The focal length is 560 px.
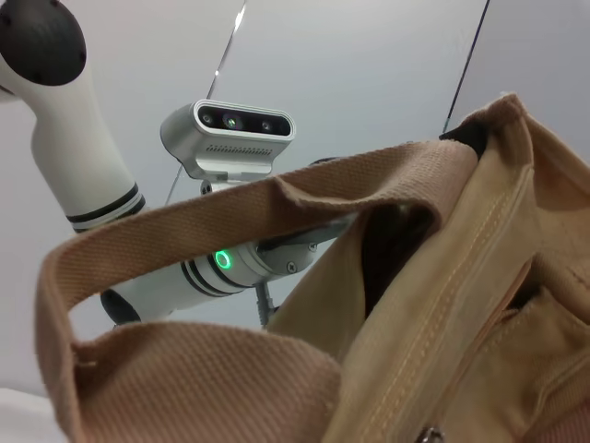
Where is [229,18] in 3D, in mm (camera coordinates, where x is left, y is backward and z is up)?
(109, -851, 309)

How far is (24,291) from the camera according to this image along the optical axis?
0.741 metres

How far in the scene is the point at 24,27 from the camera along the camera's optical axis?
12.87 inches

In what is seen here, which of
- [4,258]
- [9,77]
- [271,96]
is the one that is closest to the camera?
[9,77]

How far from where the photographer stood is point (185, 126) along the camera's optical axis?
310mm

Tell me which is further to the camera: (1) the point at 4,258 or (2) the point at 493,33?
(2) the point at 493,33

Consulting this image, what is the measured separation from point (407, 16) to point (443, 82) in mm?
135

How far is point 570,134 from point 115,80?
0.627 m

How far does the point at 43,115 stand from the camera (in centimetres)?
36.4

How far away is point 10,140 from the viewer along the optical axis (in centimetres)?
73.1

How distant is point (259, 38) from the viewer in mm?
871

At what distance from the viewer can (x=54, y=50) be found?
1.114ft

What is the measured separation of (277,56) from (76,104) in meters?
0.560

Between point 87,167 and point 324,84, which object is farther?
point 324,84

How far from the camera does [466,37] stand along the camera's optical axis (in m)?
1.035

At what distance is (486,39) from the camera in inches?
40.33

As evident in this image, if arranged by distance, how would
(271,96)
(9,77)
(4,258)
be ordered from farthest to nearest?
1. (271,96)
2. (4,258)
3. (9,77)

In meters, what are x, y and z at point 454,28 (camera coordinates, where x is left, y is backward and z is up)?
(-0.279, -1.024, 0.354)

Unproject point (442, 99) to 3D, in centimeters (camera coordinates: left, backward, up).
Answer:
(-25.7, -101.8, 22.4)

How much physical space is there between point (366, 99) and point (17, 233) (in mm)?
574

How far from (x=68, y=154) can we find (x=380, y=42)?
701mm

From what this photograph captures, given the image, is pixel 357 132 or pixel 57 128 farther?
pixel 357 132

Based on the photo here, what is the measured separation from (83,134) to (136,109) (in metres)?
0.442
